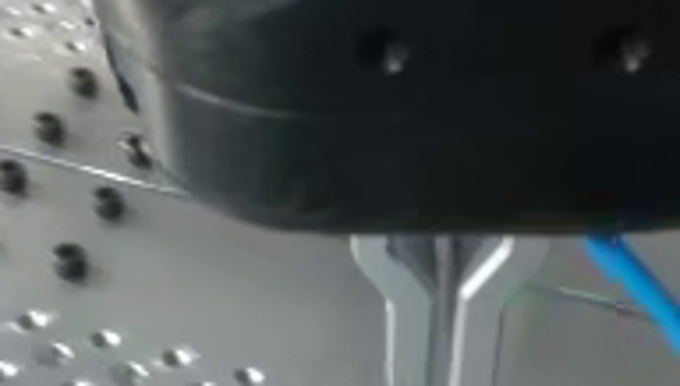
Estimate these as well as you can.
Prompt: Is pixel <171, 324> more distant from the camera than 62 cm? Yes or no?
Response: no

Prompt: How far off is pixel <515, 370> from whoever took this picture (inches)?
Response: ~12.0 in

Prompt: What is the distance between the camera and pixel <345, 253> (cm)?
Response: ~33.6 cm

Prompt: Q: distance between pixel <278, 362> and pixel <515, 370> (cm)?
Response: ~6.9 cm

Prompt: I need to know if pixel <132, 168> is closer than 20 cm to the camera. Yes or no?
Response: no

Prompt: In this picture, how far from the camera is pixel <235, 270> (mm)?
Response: ~320 mm

